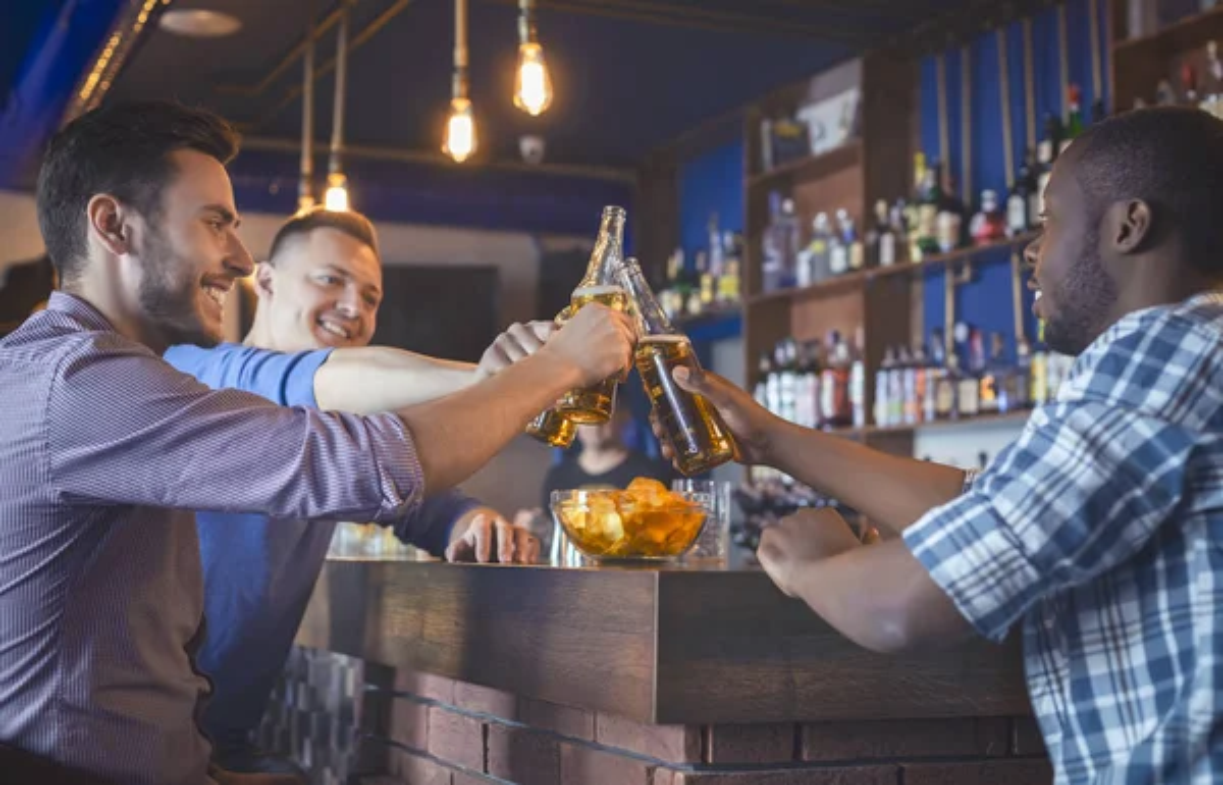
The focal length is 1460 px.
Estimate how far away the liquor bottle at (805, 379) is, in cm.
543.4
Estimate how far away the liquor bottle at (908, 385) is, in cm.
485.5
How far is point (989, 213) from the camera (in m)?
4.590
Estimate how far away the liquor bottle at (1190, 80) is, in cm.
389.3
